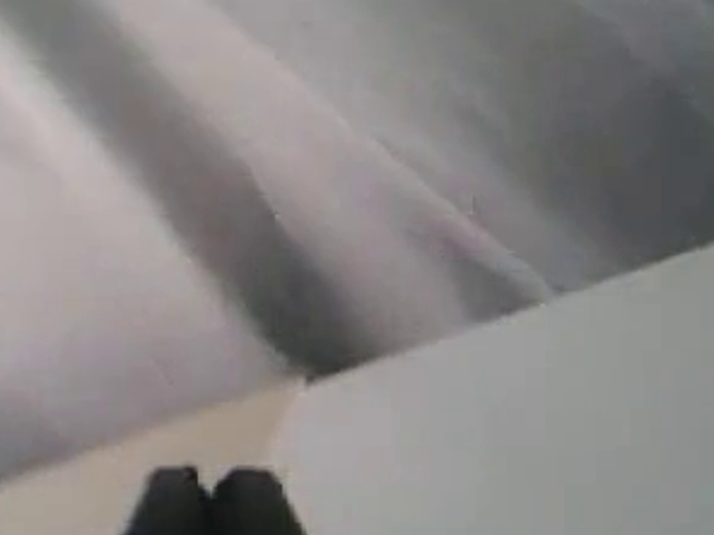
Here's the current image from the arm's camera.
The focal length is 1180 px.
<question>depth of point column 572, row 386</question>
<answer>0.696 metres</answer>
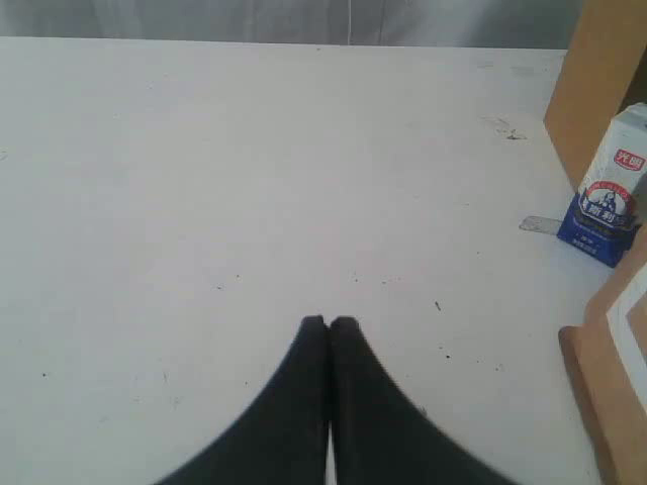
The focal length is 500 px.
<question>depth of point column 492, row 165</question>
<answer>0.458 metres</answer>
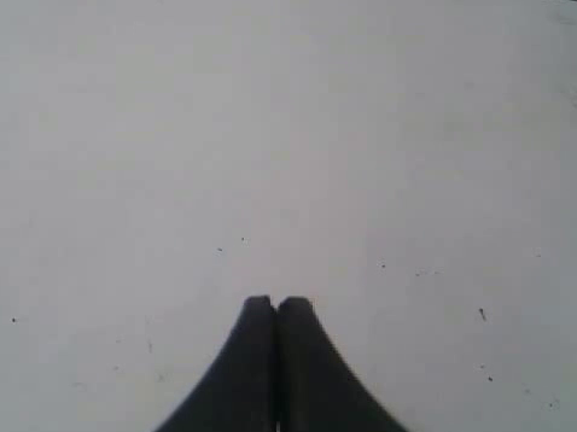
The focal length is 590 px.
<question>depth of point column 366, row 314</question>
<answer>0.304 metres</answer>
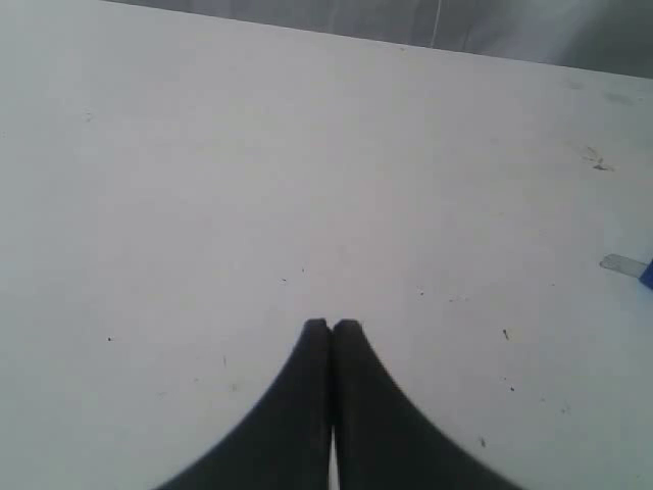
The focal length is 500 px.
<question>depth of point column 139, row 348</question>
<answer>0.272 metres</answer>
